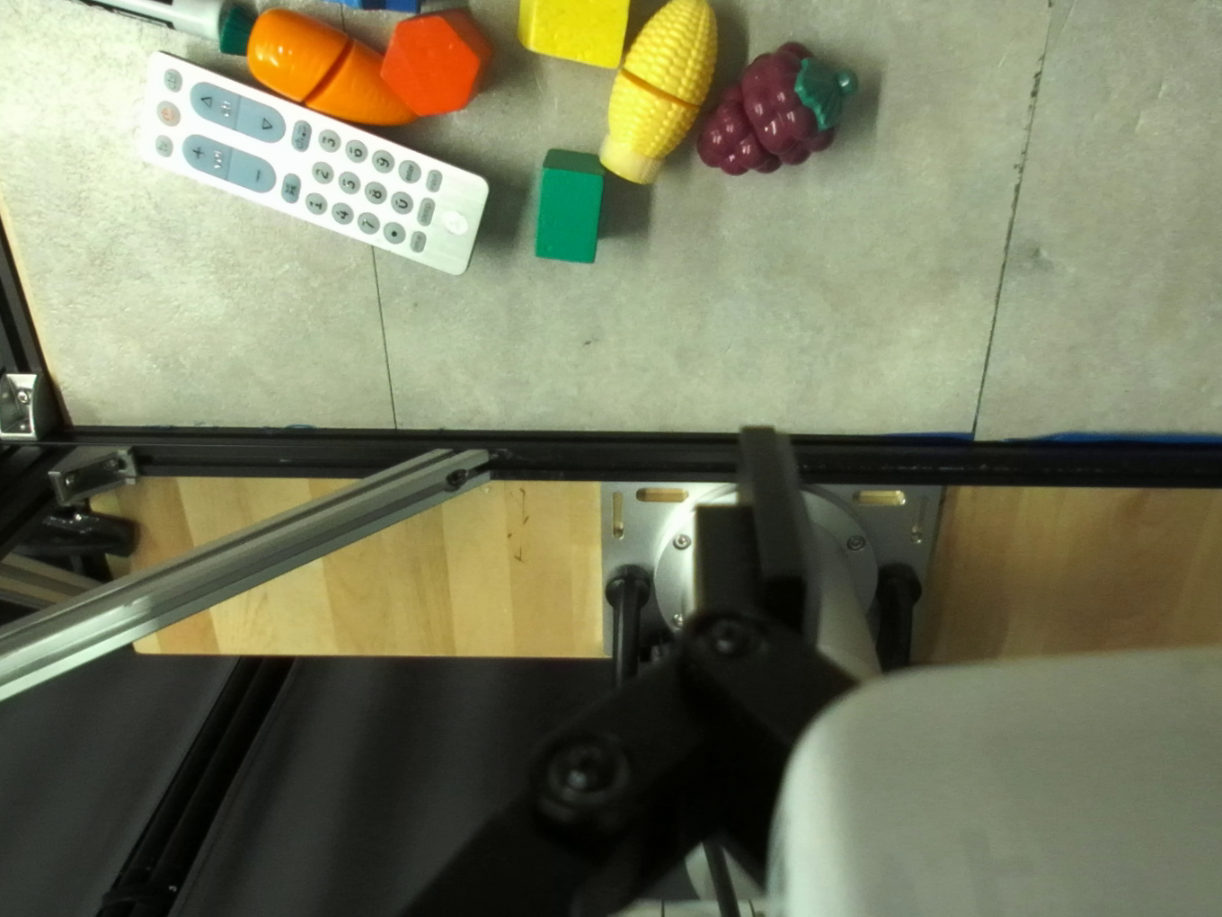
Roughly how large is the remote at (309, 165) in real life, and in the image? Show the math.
Physical span ≈ 14.9 cm
Edge pixels: (146, 103), (477, 230)
Span in pixels = √((477 - 146)² + (230 - 103)²) = 355 px
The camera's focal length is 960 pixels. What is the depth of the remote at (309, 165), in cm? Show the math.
Depth = focal length × physical span / span in pixels = 960 × 14.9 / 355 = 40.3 cm
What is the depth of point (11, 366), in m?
0.49
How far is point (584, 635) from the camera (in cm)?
58.0
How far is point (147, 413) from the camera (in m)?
0.51
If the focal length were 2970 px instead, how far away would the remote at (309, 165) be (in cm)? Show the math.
Depth = focal length × physical span / span in pixels = 2970 × 14.9 / 355 = 124.7 cm
